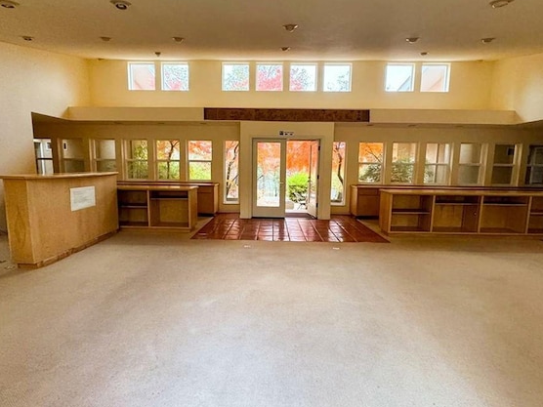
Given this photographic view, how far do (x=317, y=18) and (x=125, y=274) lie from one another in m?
4.44

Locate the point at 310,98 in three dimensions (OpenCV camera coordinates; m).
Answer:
(1.06, -2.92, 7.93)

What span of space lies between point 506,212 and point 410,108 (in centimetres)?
331

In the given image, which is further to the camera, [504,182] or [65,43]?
[504,182]

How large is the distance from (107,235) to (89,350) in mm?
3633

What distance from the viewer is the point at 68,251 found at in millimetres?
4419

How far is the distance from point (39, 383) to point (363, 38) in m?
6.03

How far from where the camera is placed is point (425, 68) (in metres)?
7.89

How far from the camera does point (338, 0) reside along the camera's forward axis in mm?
3572

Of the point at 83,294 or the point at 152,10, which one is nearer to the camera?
the point at 83,294

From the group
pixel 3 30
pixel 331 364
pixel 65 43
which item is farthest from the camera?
pixel 65 43

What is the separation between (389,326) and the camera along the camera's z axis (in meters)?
2.68

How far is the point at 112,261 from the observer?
4213mm

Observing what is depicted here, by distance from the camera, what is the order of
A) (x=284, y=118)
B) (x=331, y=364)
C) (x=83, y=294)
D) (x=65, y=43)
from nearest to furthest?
(x=331, y=364), (x=83, y=294), (x=65, y=43), (x=284, y=118)

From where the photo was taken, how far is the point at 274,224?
271 inches

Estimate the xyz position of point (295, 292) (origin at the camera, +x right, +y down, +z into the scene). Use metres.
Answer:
(0.27, 1.01, 3.33)

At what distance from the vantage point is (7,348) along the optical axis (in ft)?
7.32

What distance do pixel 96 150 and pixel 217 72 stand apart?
4227 mm

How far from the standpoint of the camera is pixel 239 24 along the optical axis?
4408 millimetres

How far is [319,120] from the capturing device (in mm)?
7363

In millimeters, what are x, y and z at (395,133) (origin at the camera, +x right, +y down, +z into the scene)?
(3476, -1994, 8177)

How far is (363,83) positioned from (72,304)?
795 cm

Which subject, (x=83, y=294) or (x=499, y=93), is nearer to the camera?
(x=83, y=294)
